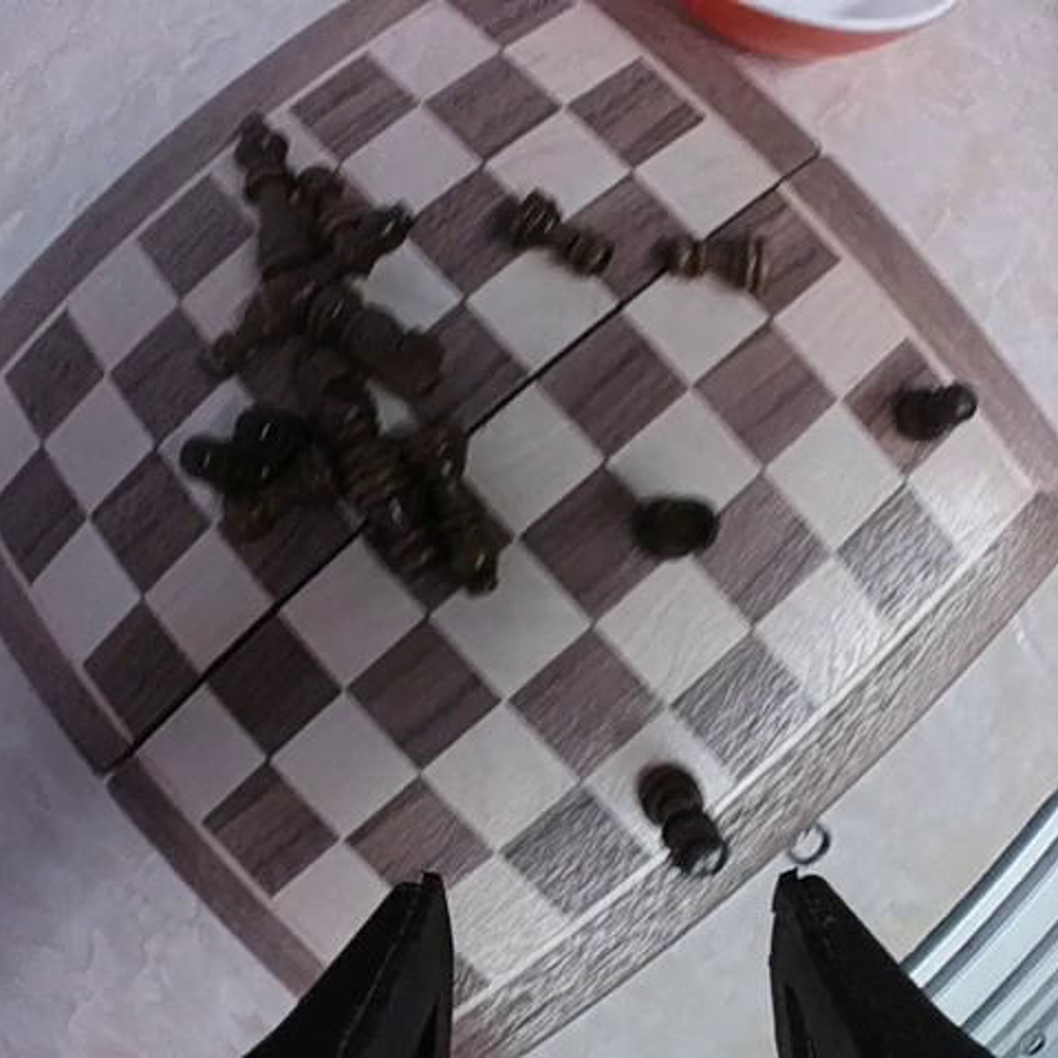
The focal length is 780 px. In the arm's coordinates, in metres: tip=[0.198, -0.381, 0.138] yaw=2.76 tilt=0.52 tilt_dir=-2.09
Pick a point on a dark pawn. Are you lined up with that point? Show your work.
Dark pawn: at (668, 792)
Where the gripper would land: (576, 749)
Gap right in the image ≈ 0.022 m
Gap up in the image ≈ -0.010 m
Image right, in the arm's axes = (cos(yaw), sin(yaw)) = (cos(2.76), sin(2.76)) = (-0.928, 0.372)
Image up, in the arm's axes = (-sin(yaw), cos(yaw)) = (-0.372, -0.928)
Move = gap right × image right + gap up × image up = 0.022 × (-0.928, 0.372) + (-0.010) × (-0.372, -0.928) = (-0.017, 0.017) m
Goal = tip + move = (0.198, -0.381) + (-0.017, 0.017) = (0.181, -0.364) m
Distance to move = √((-0.017)² + 0.017²) = 0.024 m
Lined up (within 0.02 m)? 0.024 ≥ 0.02, so no
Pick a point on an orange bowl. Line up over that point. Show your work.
Orange bowl: at (829, 31)
Where the gripper would land: (576, 749)
Gap right in the image ≈ 0.076 m
Gap up in the image ≈ 0.198 m
Image right, in the arm's axes = (cos(yaw), sin(yaw)) = (cos(2.76), sin(2.76)) = (-0.928, 0.372)
Image up, in the arm's axes = (-sin(yaw), cos(yaw)) = (-0.372, -0.928)
Move = gap right × image right + gap up × image up = 0.076 × (-0.928, 0.372) + 0.198 × (-0.372, -0.928) = (-0.144, -0.155) m
Goal = tip + move = (0.198, -0.381) + (-0.144, -0.155) = (0.054, -0.536) m
Distance to move = √((-0.144)² + (-0.155)²) = 0.212 m
Lined up already (within 0.02 m)? 0.212 ≥ 0.02, so no
